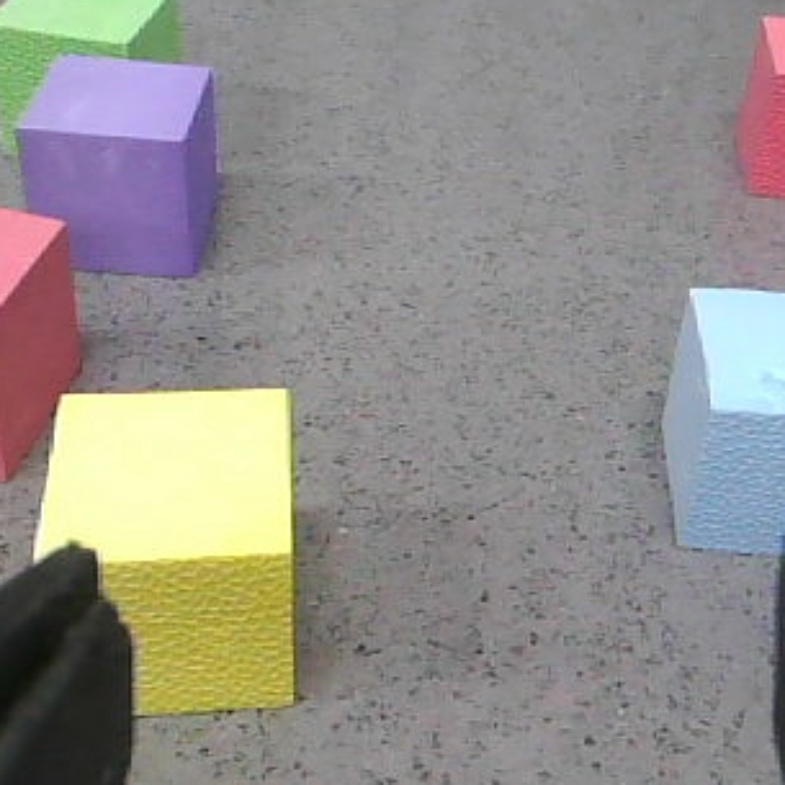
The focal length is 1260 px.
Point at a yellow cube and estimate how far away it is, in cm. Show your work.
Position in the image: (163, 482)
Endpoints: (163, 393), (167, 712)
Size in pixels = √((167 - 163)² + (712 - 393)²) = 319 px
True size ≈ 8.4 cm
Distance from the camera = focal length × true size / size in pixels = 1260 × 8.4 / 319 = 33.2 cm
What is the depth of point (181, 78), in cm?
48.7
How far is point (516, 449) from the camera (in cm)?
42.8
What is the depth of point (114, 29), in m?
0.518
